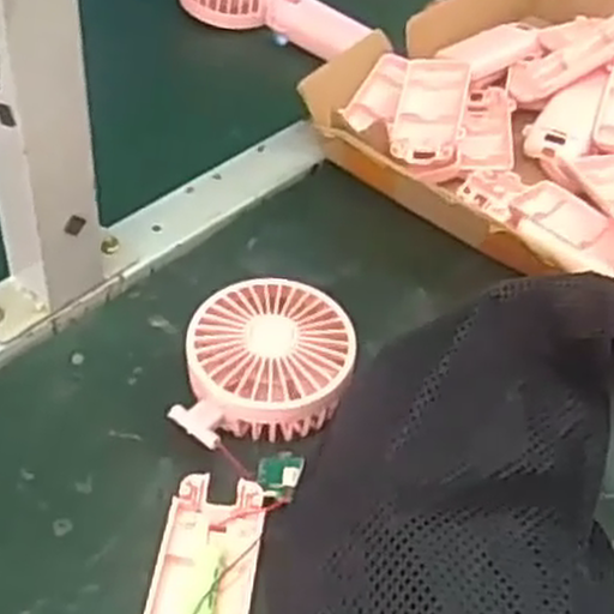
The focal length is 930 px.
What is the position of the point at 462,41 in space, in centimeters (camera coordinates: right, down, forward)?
(12.3, -21.1, 73.0)

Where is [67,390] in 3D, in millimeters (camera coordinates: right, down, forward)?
(-132, 46, 514)

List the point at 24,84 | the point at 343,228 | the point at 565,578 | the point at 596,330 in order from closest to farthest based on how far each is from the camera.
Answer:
the point at 565,578 < the point at 24,84 < the point at 596,330 < the point at 343,228

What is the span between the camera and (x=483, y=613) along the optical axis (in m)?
0.360

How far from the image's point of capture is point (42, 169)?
466 mm

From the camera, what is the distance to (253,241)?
23.73 inches

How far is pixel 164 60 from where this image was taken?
0.799 m

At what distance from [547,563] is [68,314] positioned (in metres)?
0.310

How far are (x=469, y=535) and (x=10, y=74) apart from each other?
0.284 meters

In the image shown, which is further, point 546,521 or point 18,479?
point 18,479

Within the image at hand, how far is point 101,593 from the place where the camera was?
440mm

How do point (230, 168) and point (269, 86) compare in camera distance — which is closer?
point (230, 168)

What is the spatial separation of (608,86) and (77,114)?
1.290ft

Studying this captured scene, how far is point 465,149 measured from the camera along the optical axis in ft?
2.228

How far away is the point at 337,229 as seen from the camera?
613 mm

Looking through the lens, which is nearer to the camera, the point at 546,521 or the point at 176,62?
the point at 546,521

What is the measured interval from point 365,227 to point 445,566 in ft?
0.947

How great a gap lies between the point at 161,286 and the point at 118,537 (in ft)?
0.562

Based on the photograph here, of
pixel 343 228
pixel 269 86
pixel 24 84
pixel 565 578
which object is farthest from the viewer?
pixel 269 86

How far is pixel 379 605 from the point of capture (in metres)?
0.374

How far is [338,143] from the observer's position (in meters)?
0.607

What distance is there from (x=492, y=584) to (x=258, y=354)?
0.171 m

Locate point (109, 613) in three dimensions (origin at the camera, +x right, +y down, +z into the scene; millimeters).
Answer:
(-90, 140, 432)
